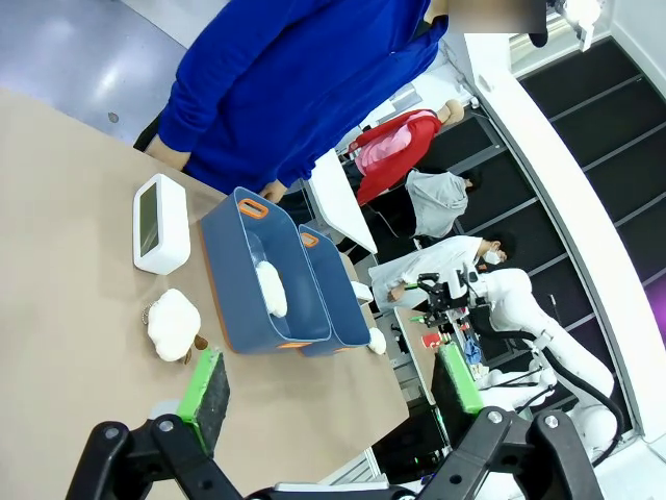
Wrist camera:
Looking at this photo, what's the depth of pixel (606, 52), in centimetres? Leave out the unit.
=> 359.6
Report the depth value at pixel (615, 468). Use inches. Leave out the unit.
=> 101.9
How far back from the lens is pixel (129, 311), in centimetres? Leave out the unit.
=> 42.3
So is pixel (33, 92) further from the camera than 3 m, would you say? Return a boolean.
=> false
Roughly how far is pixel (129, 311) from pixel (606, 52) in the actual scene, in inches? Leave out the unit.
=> 228.4
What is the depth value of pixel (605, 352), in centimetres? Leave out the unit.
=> 359.1
